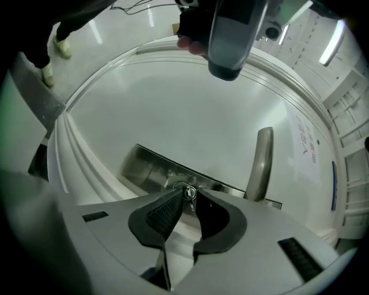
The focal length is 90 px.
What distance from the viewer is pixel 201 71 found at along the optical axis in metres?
0.29

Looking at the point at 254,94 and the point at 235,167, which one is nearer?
the point at 235,167

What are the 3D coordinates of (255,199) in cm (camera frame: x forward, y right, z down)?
(6.8, 7.2, 5.6)

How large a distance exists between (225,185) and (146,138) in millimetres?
180

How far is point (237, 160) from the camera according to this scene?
0.499ft

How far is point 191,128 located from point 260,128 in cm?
17.3

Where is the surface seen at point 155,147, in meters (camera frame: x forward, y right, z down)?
(0.166, -0.061, 0.002)

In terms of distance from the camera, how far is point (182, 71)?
0.29 m

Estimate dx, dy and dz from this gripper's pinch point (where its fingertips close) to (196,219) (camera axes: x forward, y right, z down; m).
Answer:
(0.006, 0.023, 0.062)

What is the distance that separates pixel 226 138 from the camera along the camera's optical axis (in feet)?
0.56

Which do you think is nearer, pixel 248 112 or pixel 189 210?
pixel 189 210

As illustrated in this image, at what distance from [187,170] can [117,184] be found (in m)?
0.13

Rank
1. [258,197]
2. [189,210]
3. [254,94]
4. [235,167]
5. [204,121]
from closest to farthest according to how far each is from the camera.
[258,197] < [189,210] < [235,167] < [204,121] < [254,94]

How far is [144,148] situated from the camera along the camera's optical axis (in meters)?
0.16

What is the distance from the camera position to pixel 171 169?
0.465 feet

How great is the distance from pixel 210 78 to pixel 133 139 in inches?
12.60

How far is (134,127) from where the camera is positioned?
18.7 centimetres

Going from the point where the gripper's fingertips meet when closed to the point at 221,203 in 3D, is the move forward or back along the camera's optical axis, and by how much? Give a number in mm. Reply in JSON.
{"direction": "back", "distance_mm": 40}

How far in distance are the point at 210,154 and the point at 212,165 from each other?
0.068 ft

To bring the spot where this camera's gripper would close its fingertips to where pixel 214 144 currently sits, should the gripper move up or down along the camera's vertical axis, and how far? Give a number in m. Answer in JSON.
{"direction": "up", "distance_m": 0.056}

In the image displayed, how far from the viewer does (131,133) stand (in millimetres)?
181

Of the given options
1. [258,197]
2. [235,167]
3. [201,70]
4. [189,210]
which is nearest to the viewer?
[258,197]

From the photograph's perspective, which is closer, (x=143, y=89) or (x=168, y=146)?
(x=168, y=146)

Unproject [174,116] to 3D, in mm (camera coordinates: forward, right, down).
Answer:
(195, -28, -70)

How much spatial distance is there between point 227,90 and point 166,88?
0.640ft

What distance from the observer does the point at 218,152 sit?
15.9cm

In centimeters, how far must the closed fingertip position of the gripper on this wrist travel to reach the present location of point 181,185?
2.6
